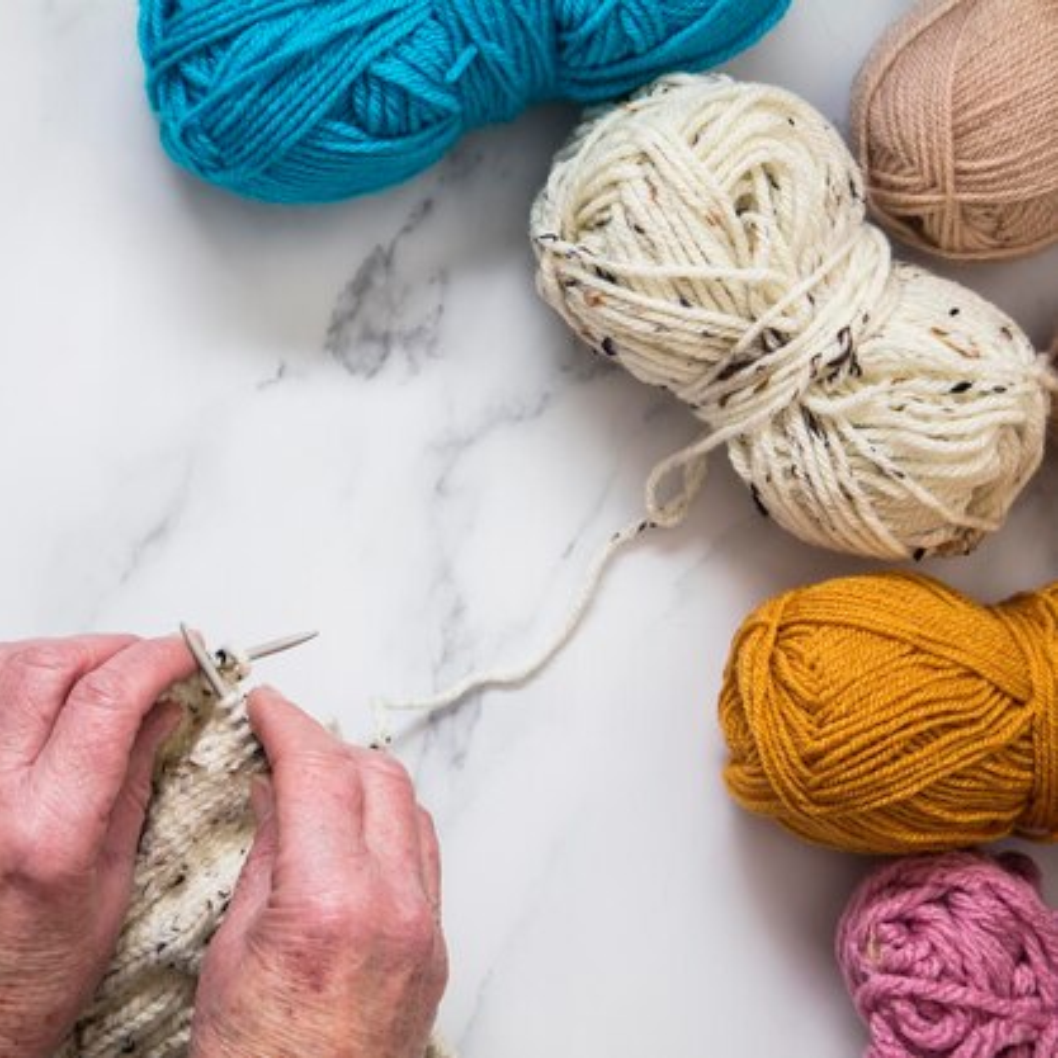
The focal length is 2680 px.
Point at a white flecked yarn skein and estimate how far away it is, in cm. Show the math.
Position in the image: (777, 336)
Edges: (579, 133), (980, 539)
Size in pixels = √((980 − 579)² + (539 − 133)²) = 571 px
True size ≈ 18.0 cm
Depth = focal length × true size / size in pixels = 2680 × 18.0 / 571 = 84.5 cm
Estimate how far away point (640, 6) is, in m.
0.84
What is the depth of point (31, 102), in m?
0.90
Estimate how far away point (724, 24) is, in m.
0.85
